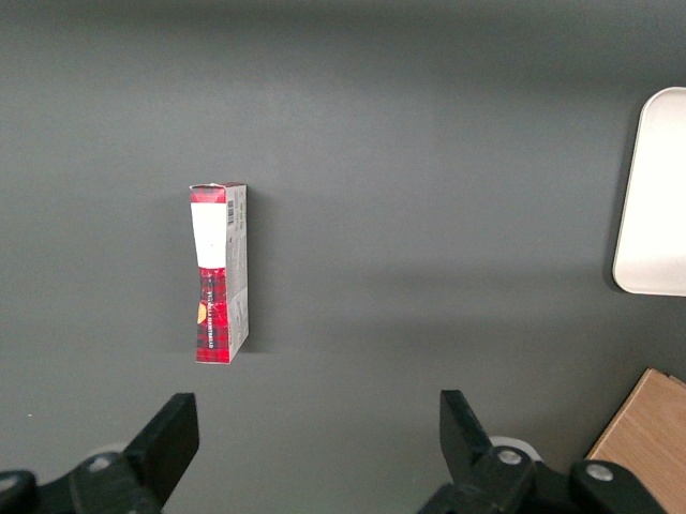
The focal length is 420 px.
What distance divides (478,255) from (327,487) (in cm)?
40.0

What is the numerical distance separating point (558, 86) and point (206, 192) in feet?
1.417

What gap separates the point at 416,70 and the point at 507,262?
10.53 inches

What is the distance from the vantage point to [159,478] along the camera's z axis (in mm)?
114

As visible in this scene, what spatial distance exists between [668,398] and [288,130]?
59.3cm

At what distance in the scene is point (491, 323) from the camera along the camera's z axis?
0.560m

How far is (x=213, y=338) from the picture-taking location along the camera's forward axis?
45.9 cm

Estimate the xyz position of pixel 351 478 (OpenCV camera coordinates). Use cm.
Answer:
(0.7, 31.5, 60.4)

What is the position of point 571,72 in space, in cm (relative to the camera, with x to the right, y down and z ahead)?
(27.1, -22.9, 49.6)

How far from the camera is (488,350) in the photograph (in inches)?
22.35

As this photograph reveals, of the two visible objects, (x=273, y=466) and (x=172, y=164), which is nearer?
(x=172, y=164)

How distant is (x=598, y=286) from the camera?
1.810ft

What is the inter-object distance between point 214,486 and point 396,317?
368 mm

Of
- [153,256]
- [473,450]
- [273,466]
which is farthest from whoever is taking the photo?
[273,466]

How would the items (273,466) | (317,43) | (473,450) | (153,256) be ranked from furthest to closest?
(273,466), (153,256), (317,43), (473,450)

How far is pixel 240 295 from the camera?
0.512 m

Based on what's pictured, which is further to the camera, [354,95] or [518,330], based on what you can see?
[518,330]

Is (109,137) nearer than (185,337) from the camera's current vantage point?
Yes

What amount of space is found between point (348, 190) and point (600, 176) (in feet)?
1.048

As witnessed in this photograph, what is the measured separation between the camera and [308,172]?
517 millimetres

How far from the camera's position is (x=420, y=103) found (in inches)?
19.76

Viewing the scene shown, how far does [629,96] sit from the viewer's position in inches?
19.82

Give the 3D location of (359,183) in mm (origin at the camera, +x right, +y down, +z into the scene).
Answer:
(17, -99, 521)
